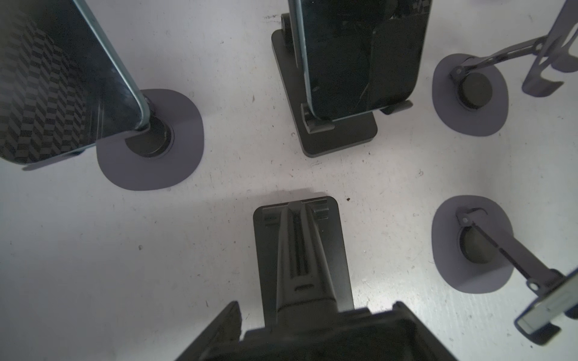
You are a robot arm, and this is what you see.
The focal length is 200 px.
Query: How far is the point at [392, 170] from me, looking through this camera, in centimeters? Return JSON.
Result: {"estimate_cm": 19.0}
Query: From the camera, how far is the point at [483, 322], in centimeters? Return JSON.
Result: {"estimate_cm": 17.8}
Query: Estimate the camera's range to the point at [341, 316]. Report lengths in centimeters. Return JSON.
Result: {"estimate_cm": 6.9}
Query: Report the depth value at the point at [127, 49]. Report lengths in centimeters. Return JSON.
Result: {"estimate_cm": 18.2}
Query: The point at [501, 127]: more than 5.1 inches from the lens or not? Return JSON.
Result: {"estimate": true}
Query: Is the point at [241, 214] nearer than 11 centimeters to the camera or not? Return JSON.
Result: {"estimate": false}
